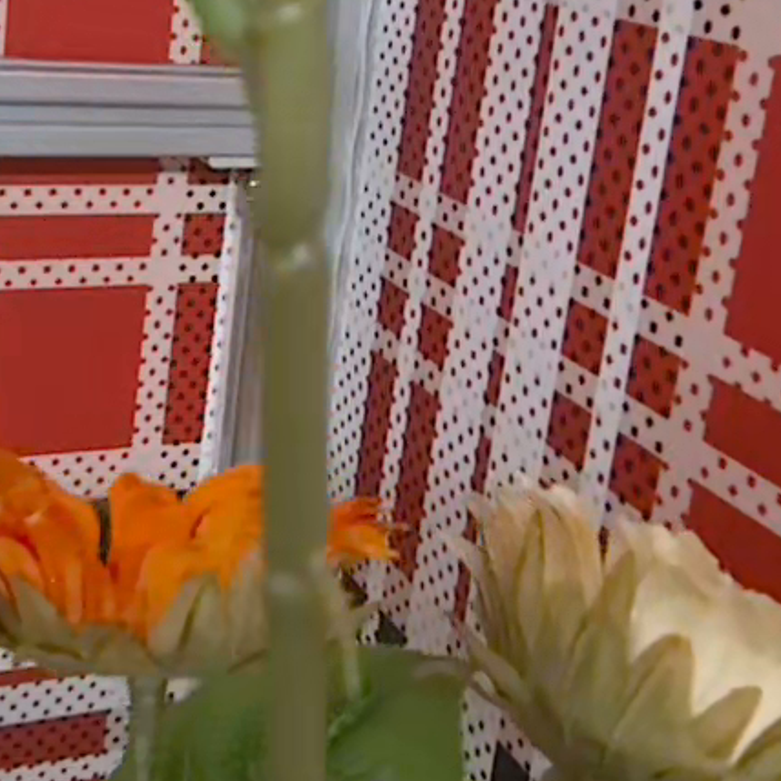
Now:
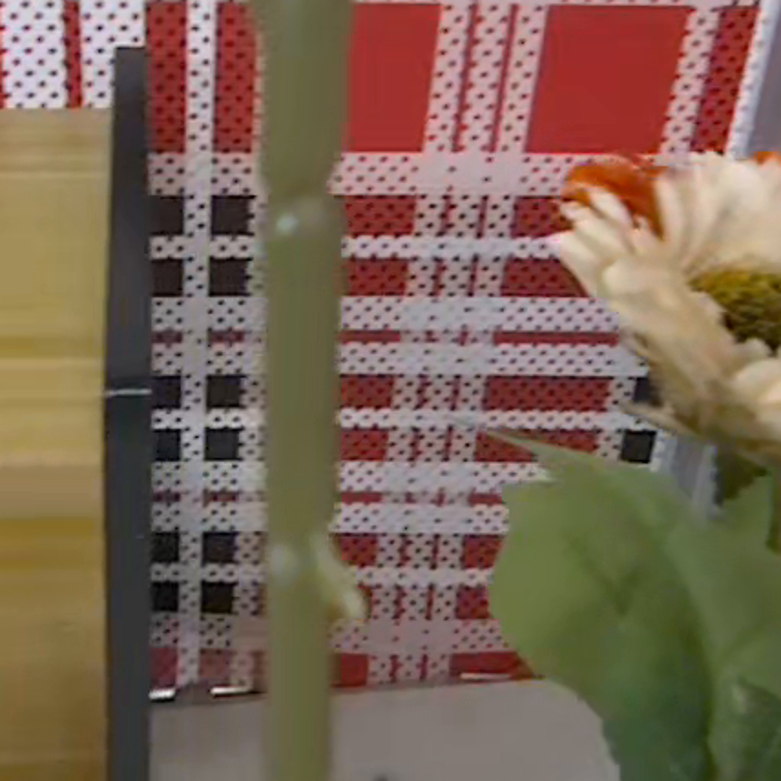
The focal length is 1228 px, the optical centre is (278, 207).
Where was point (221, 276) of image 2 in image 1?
out of view
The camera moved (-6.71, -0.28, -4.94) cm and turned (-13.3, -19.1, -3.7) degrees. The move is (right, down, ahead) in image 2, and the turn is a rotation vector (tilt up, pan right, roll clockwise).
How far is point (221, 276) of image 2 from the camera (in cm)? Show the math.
In image 1: out of view, so can't triangulate
Estimated depth ≈ 60.0 cm
